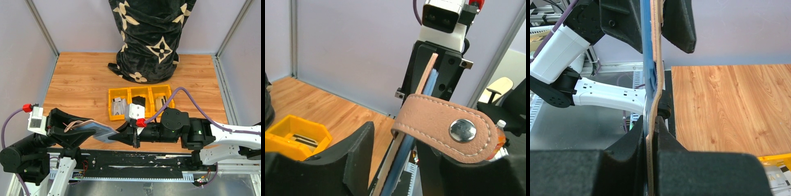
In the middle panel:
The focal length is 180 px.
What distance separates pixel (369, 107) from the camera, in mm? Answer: 1051 millimetres.
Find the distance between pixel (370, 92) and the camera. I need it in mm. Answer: 1007 millimetres.
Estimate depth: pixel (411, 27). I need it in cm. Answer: 80.7 centimetres.
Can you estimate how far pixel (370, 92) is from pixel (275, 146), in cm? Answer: 55.4 centimetres.
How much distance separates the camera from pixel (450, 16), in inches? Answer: 7.7 inches.
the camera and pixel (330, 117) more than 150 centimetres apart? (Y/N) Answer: N.
